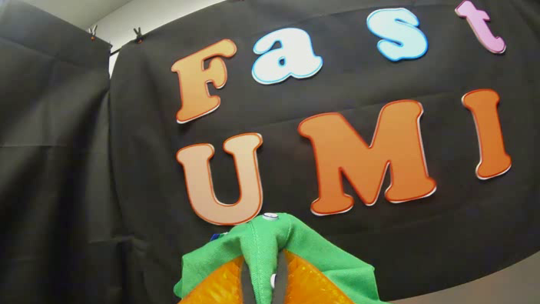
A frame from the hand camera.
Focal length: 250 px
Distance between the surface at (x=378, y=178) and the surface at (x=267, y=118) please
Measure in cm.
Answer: The distance is about 40 cm.
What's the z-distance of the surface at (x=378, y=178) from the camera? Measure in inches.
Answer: Estimated at 26 in.
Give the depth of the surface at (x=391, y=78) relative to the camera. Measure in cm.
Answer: It's about 67 cm away.
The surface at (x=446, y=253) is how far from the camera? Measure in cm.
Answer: 56 cm, roughly.
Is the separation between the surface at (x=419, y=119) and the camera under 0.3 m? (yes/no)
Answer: no
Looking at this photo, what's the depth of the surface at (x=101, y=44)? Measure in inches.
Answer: 33 in from the camera.
